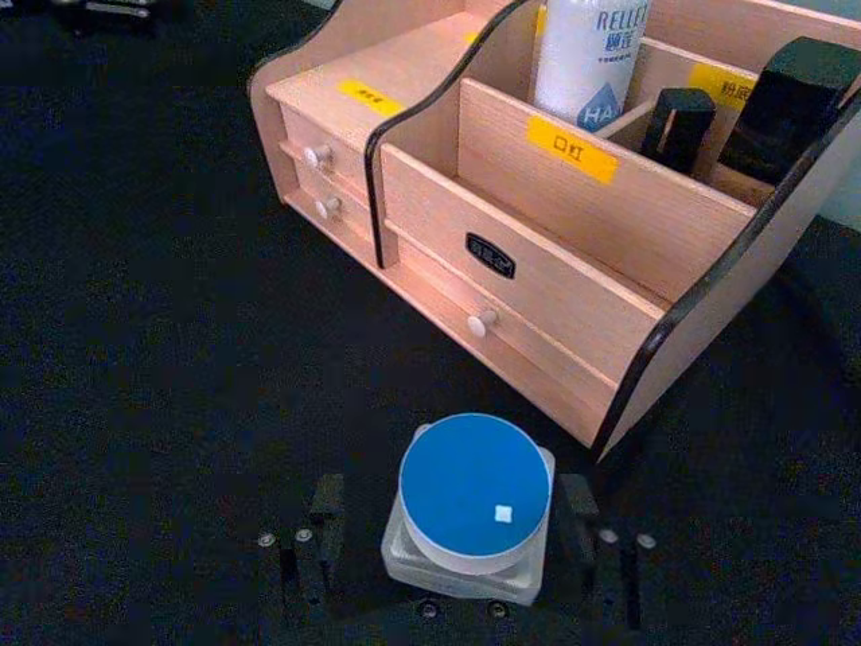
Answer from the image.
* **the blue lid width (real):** 49 millimetres.
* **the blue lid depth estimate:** 178 millimetres.
